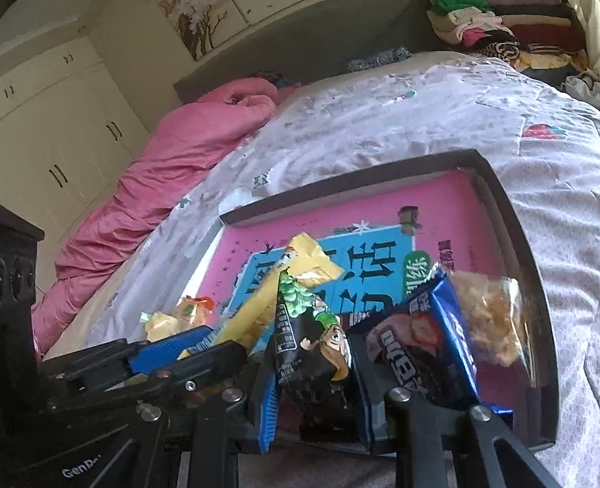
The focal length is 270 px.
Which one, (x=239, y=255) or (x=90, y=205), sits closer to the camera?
(x=239, y=255)

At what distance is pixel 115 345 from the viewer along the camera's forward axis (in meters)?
0.14

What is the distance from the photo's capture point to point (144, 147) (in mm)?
680

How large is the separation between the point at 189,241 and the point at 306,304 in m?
0.33

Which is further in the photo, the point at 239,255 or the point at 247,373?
the point at 239,255

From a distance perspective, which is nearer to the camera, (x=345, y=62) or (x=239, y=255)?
(x=239, y=255)

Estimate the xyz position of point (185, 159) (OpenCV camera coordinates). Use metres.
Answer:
(-0.327, -0.247, 0.700)

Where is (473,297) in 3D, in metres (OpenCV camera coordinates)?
(0.078, 0.022, 0.102)

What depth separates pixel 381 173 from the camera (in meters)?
0.24

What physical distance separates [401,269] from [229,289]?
0.549 feet

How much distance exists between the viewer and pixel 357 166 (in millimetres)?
346

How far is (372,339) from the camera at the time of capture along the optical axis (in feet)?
0.35

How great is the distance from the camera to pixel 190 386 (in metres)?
0.10

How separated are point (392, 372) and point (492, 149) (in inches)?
11.07

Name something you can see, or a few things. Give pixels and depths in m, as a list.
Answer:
- dark pack (311, 349): 0.094 m
- tray (537, 282): 0.092 m

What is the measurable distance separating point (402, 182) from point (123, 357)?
263 mm

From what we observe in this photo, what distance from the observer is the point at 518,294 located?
0.295ft

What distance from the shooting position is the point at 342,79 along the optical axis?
1.31m
